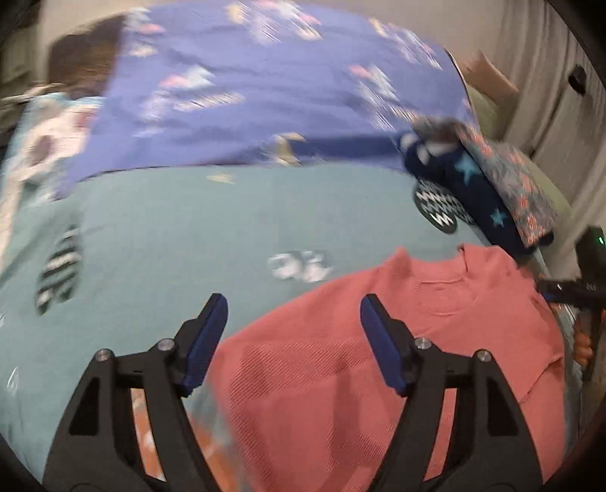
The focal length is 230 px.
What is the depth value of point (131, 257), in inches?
7.6 in
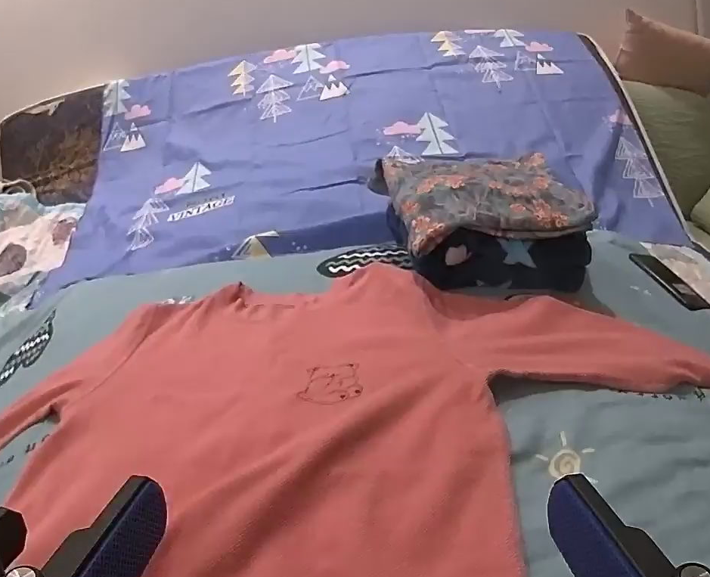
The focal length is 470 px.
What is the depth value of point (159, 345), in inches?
17.1 in
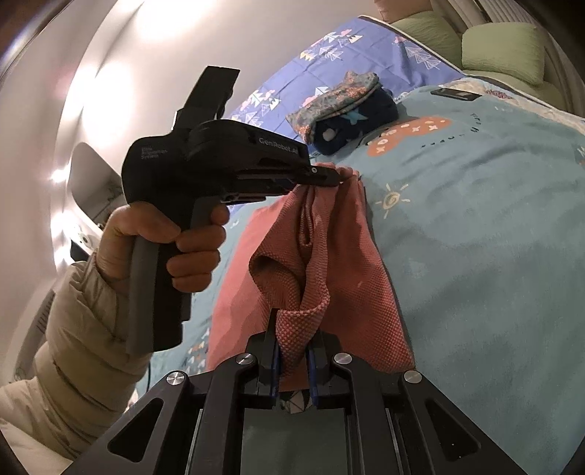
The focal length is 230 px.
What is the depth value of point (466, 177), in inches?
6.1 in
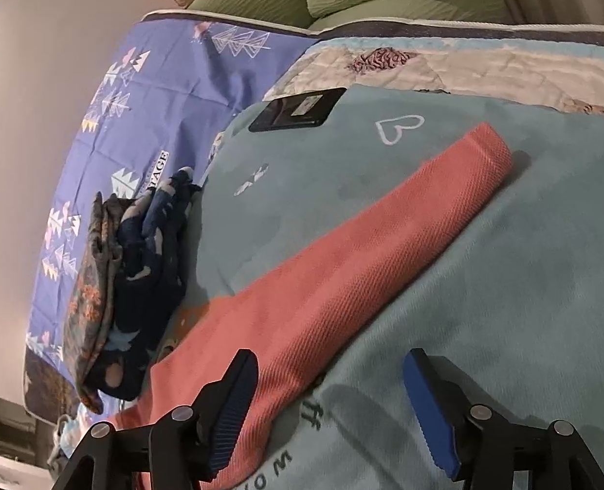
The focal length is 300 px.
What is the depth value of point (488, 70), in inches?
7.9 in
